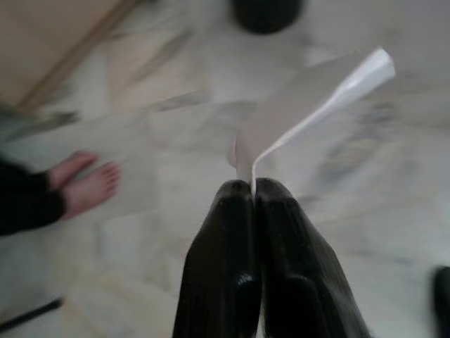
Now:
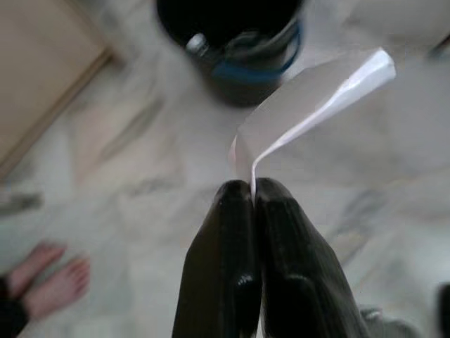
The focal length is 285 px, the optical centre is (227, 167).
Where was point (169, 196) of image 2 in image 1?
[195, 110]
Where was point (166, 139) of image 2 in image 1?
[194, 62]
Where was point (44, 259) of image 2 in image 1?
[80, 163]
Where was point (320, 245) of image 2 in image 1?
on the gripper
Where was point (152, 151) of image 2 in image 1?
[181, 72]
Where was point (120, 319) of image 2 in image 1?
[146, 216]
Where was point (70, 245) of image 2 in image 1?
[103, 154]
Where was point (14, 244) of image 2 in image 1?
[52, 154]
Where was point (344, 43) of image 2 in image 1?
out of view
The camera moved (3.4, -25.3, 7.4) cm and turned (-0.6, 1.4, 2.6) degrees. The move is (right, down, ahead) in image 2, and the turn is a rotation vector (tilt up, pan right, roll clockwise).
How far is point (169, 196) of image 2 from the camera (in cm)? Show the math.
Same point in image 1: (195, 110)
Lens distortion: small
With the camera's turn undone = (195, 110) rotated by (0.6, -1.4, -2.6) degrees = (185, 108)
Shift in y = 108 − 196 = -88 px
Pixels from centre = 108 − 167 = -59 px
Depth = (focal length × move down − pixels from centre × move ahead) / shift = (285 × (-25.3) − (-59) × 7.4) / (-88) = (-7210.5 − (-436.6)) / (-88) = -6773.9 / (-88) = 77.0 cm
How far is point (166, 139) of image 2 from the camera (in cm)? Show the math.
Same point in image 1: (194, 62)
Lens distortion: small
With the camera's turn undone = (194, 62) rotated by (0.6, -1.4, -2.6) degrees = (182, 60)
Shift in y = 60 − 139 = -79 px
Pixels from centre = 60 − 167 = -107 px
Depth = (focal length × move down − pixels from centre × move ahead) / shift = (285 × (-25.3) − (-107) × 7.4) / (-79) = (-7210.5 − (-791.8)) / (-79) = -6418.7 / (-79) = 81.2 cm
